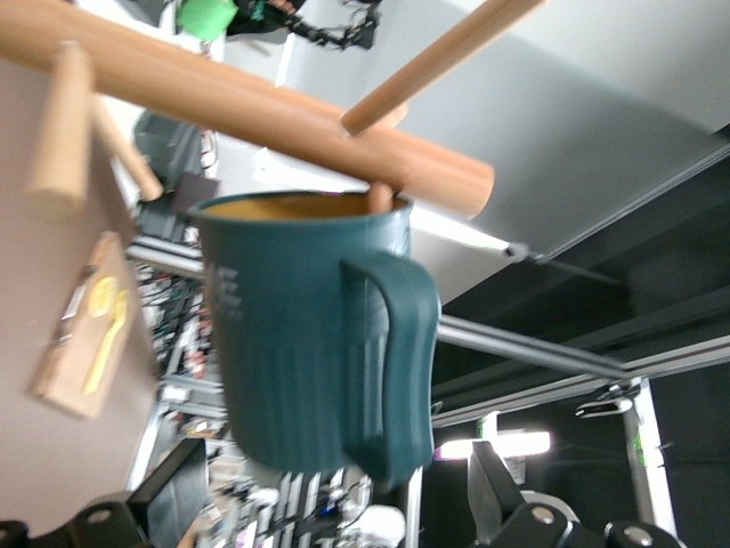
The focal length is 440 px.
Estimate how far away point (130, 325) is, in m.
0.98
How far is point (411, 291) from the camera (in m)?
0.14
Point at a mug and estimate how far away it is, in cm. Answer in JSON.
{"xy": [325, 311], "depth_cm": 14.9}
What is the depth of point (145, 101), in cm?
16.3
